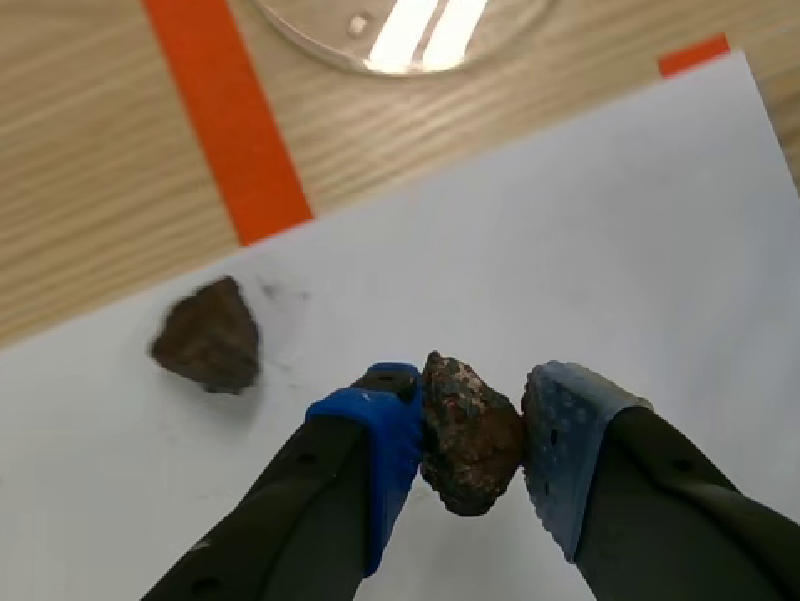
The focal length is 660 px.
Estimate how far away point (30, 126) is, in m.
0.164
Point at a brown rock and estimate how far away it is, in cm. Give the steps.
Pixel: (466, 422)
Edge pixels: (473, 369), (473, 514)
Apparent size = 514 - 369 = 145 px
Actual size ≈ 3.2 cm
Depth = focal length · actual size / apparent size = 660 · 3.2 / 145 = 14.6 cm
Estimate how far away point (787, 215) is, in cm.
17.0
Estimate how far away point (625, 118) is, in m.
0.169
